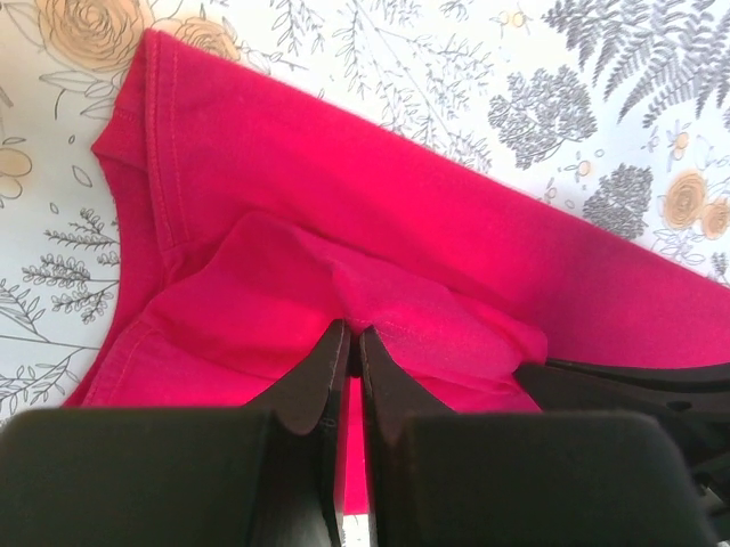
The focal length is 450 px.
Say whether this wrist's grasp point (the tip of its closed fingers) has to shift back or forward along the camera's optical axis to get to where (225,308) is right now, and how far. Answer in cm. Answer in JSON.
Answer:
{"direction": "forward", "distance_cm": 6.2}

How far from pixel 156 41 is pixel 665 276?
34.3cm

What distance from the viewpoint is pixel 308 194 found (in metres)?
0.213

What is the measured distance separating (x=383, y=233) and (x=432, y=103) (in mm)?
70

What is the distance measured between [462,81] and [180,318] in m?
0.181

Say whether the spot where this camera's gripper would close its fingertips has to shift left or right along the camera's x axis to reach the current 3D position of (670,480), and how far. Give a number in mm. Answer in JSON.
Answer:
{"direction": "right", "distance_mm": 23}

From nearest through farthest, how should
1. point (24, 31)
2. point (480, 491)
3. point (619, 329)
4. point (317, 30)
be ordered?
1. point (480, 491)
2. point (24, 31)
3. point (317, 30)
4. point (619, 329)

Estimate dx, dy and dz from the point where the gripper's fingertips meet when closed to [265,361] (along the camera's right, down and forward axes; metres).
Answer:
(-0.044, 0.024, 0.074)

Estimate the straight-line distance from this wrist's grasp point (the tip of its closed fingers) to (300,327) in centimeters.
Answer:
7.9

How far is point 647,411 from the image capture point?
211 mm

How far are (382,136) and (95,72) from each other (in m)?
0.125

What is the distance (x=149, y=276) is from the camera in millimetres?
203

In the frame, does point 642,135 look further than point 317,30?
Yes

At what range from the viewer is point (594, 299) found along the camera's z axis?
11.69 inches

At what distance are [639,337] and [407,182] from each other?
0.739ft

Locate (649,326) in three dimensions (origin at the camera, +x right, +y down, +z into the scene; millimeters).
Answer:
(215, 36, 325)

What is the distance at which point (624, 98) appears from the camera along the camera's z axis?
10.36 inches

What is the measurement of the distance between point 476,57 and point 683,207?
0.196 metres

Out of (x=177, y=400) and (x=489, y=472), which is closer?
(x=489, y=472)

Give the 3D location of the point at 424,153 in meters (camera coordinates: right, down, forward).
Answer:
(0.035, -0.064, 0.228)

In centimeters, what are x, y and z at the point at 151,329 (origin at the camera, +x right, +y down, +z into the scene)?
(-9.4, 2.4, 20.4)

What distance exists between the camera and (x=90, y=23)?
0.170 meters

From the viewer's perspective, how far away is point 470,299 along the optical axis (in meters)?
0.262

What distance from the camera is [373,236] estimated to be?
23.1 cm

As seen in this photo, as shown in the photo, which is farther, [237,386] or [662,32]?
[662,32]

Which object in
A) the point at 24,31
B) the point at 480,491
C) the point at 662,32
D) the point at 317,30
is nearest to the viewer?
the point at 480,491

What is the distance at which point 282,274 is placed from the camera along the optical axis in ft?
0.697
